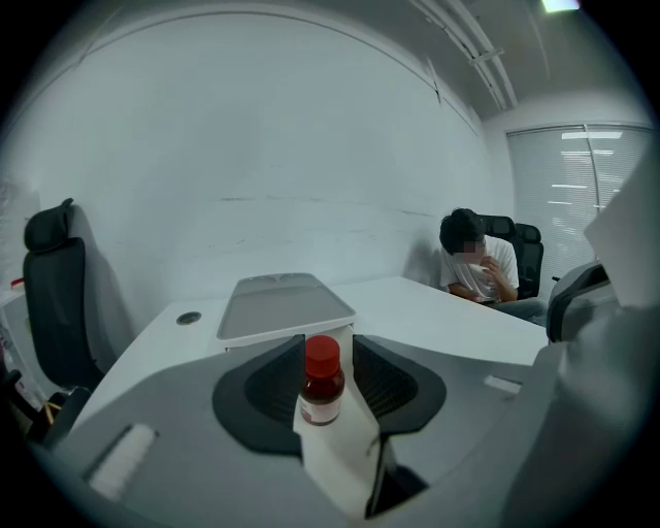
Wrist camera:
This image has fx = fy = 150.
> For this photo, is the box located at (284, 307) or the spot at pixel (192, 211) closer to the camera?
The box located at (284, 307).
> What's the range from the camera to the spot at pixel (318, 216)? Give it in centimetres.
52.5 centimetres.
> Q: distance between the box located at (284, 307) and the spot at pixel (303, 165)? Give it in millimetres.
460 millimetres.
